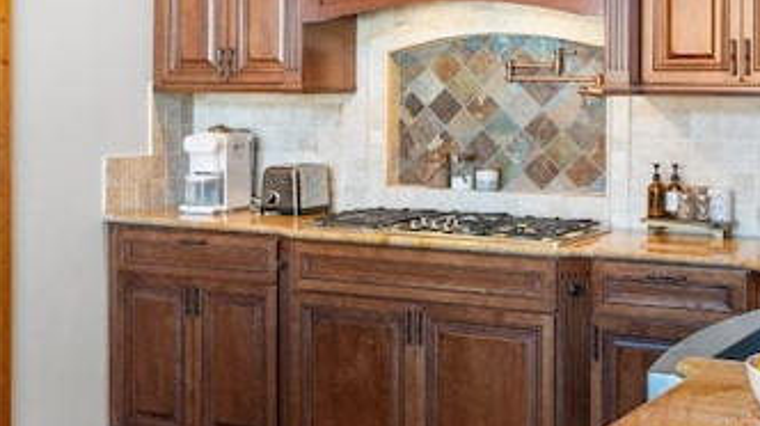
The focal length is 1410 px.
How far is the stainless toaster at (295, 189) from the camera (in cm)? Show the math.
Edges: (260, 191), (332, 191)
Physical size ≈ 28.4 cm
Size in the image = 332 − 260 = 72 px
Distance from the camera = focal length × physical size ÷ size in the image = 1410 × 28.4 ÷ 72 = 556.2 cm
